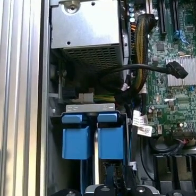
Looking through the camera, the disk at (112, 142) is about 18 cm away.
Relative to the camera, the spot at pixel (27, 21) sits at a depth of 39 cm.
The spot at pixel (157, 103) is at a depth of 31 cm.
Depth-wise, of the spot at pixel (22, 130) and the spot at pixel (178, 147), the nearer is the spot at pixel (178, 147).
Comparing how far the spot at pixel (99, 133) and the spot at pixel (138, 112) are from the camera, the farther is the spot at pixel (138, 112).
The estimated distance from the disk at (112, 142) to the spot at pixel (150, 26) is 16 cm.
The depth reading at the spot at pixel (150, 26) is 26 cm.
